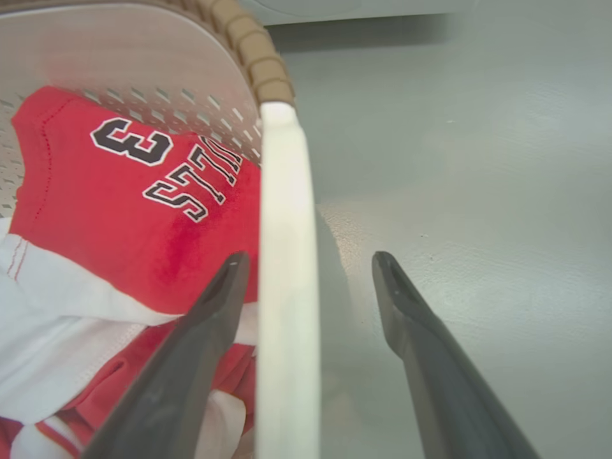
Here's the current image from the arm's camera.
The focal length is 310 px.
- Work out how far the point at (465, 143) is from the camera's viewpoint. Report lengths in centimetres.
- 20cm
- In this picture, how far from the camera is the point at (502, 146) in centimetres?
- 20cm
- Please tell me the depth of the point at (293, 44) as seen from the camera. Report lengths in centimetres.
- 24cm
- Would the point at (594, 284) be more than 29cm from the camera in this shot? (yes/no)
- no
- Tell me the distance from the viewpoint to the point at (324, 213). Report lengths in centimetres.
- 21cm
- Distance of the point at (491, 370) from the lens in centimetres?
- 17cm
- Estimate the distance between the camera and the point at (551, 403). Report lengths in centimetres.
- 16cm
